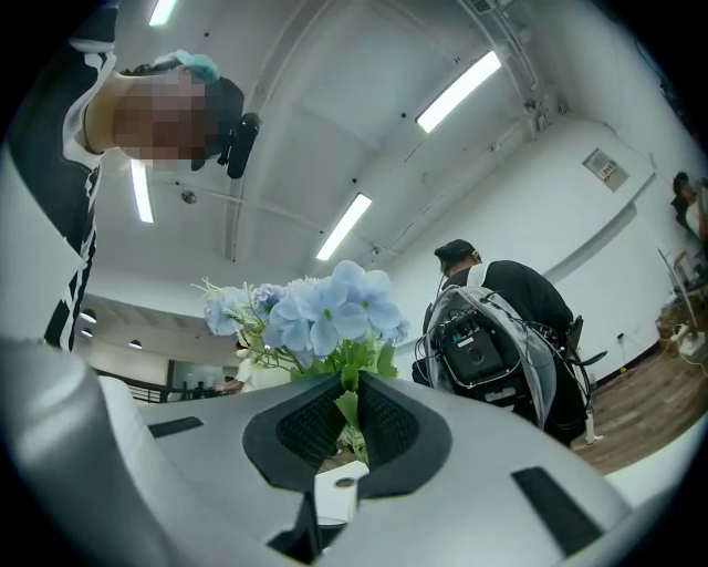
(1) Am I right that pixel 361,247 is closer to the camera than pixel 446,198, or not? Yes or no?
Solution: no
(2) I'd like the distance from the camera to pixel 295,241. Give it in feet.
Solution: 9.5
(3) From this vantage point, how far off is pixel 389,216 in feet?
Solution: 8.4
